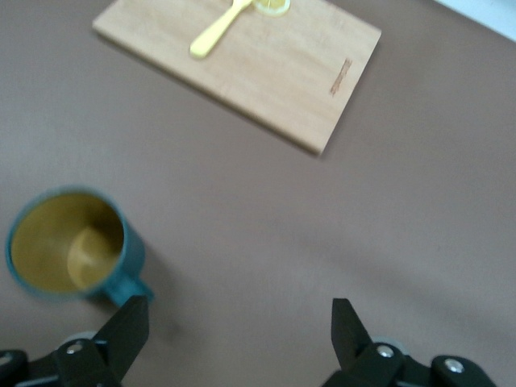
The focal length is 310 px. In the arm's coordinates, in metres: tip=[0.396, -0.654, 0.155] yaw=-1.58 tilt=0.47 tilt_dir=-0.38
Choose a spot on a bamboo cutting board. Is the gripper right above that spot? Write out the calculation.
Bamboo cutting board: pixel (287, 70)
Where the gripper would land: (222, 313)
Offset right in the picture ≈ 0.077 m
Offset up in the picture ≈ 0.302 m
Picture right, in the arm's axes = (cos(yaw), sin(yaw)) = (cos(-1.58), sin(-1.58)) = (-0.009, -1.000)
Picture up, in the arm's axes = (-sin(yaw), cos(yaw)) = (1.000, -0.009)
Move = offset right × picture right + offset up × picture up = 0.077 × (-0.009, -1.000) + 0.302 × (1.000, -0.009) = (0.301, -0.080) m
Goal = tip + move = (0.396, -0.654) + (0.301, -0.080) = (0.697, -0.734) m
Distance to move = √(0.301² + (-0.080)²) = 0.311 m
Lined up (within 0.02 m)? 0.311 ≥ 0.02, so no
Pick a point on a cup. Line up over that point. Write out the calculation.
Cup: pixel (72, 246)
Where the gripper would land: (222, 313)
Offset right in the picture ≈ -0.152 m
Offset up in the picture ≈ 0.065 m
Picture right, in the arm's axes = (cos(yaw), sin(yaw)) = (cos(-1.58), sin(-1.58)) = (-0.009, -1.000)
Picture up, in the arm's axes = (-sin(yaw), cos(yaw)) = (1.000, -0.009)
Move = offset right × picture right + offset up × picture up = -0.152 × (-0.009, -1.000) + 0.065 × (1.000, -0.009) = (0.066, 0.151) m
Goal = tip + move = (0.396, -0.654) + (0.066, 0.151) = (0.462, -0.503) m
Distance to move = √(0.066² + 0.151²) = 0.165 m
Lined up to begin with (within 0.02 m)? 0.165 ≥ 0.02, so no
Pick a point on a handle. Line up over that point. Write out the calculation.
Handle: pixel (205, 42)
Where the gripper would land: (222, 313)
Offset right in the picture ≈ -0.033 m
Offset up in the picture ≈ 0.328 m
Picture right, in the arm's axes = (cos(yaw), sin(yaw)) = (cos(-1.58), sin(-1.58)) = (-0.009, -1.000)
Picture up, in the arm's axes = (-sin(yaw), cos(yaw)) = (1.000, -0.009)
Move = offset right × picture right + offset up × picture up = -0.033 × (-0.009, -1.000) + 0.328 × (1.000, -0.009) = (0.328, 0.030) m
Goal = tip + move = (0.396, -0.654) + (0.328, 0.030) = (0.724, -0.624) m
Distance to move = √(0.328² + 0.030²) = 0.329 m
Lined up to begin with (within 0.02 m)? 0.329 ≥ 0.02, so no
